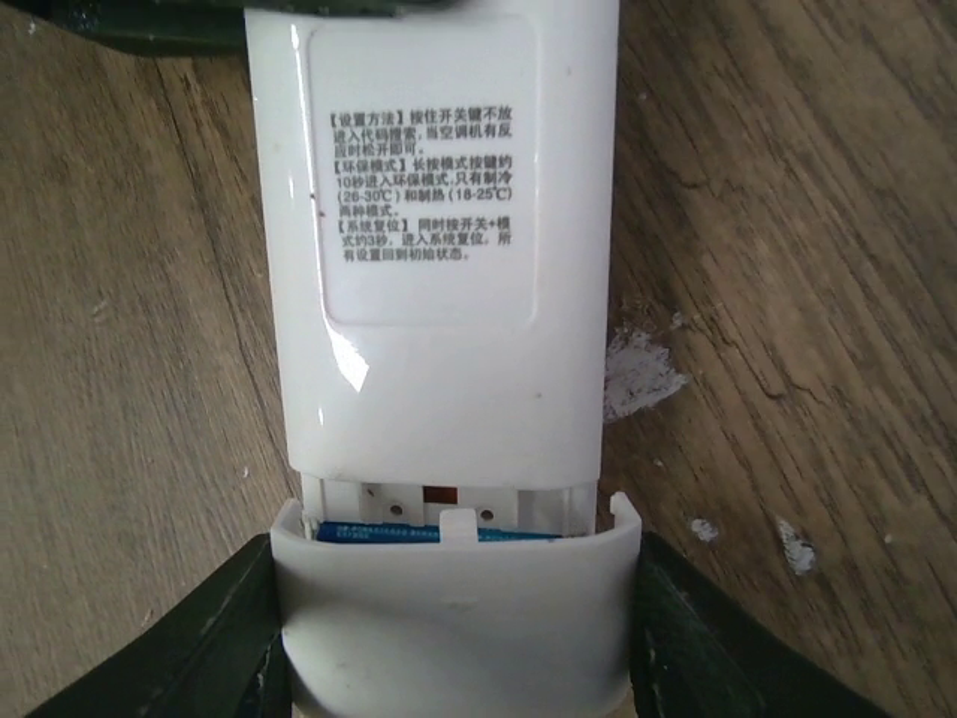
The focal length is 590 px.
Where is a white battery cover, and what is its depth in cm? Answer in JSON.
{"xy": [456, 614], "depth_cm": 7.9}
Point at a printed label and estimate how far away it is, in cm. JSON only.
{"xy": [431, 180], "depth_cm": 8.3}
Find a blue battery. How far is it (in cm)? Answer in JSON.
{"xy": [382, 530], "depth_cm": 9.4}
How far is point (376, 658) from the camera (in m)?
0.081
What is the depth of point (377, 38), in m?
0.080
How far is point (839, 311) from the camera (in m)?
0.110
